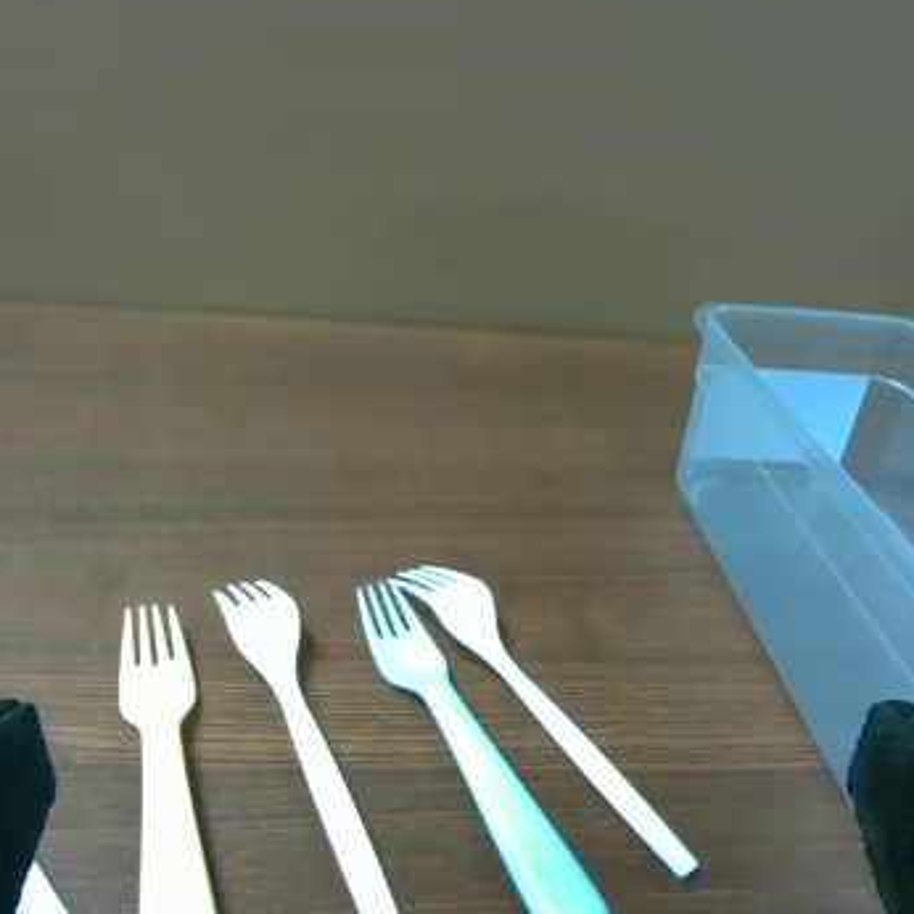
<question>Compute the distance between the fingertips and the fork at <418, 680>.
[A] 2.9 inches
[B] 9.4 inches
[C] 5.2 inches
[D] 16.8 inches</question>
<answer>[B]</answer>
